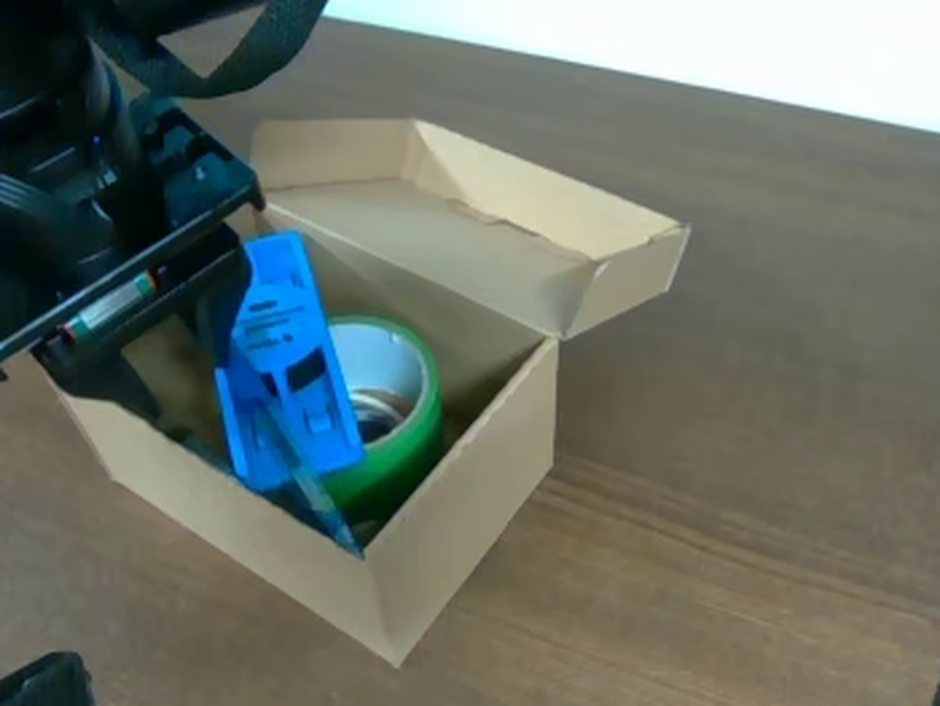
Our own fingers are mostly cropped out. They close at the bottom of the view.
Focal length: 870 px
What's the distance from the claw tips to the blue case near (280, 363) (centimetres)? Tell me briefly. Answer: Distance is 30.4 centimeters.
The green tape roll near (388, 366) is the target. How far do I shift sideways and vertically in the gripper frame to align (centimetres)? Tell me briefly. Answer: It's 6.8 centimeters left and 10.2 centimeters down.
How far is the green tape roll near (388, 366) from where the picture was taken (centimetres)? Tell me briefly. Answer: The green tape roll near (388, 366) sits about 43.0 centimeters away.
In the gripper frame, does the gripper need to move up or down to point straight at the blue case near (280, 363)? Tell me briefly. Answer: It's down.
